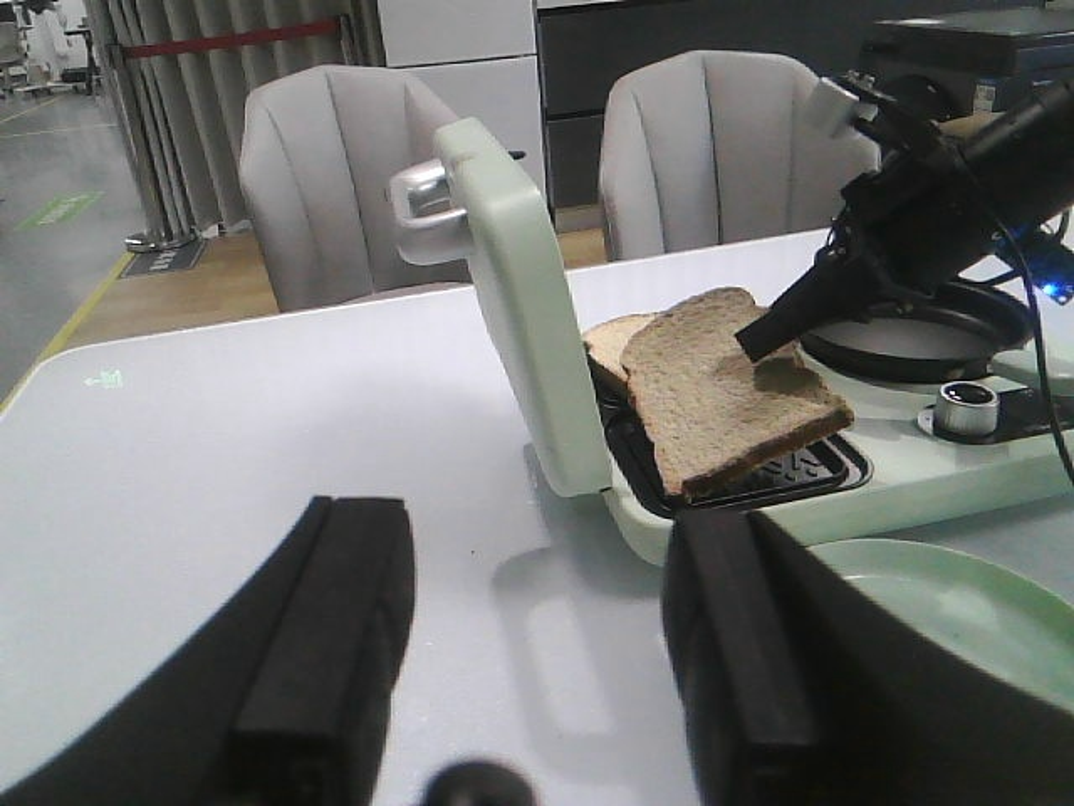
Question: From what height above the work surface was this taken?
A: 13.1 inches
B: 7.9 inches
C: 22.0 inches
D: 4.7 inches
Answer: A

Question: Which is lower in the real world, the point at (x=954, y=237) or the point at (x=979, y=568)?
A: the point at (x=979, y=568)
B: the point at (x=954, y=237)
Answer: A

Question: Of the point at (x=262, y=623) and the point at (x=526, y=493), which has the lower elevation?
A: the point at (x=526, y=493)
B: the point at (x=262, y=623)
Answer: A

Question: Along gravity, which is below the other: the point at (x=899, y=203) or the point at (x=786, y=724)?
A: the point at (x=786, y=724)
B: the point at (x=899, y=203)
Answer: B

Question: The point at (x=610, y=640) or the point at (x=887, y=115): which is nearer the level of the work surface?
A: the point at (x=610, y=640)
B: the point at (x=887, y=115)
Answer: A

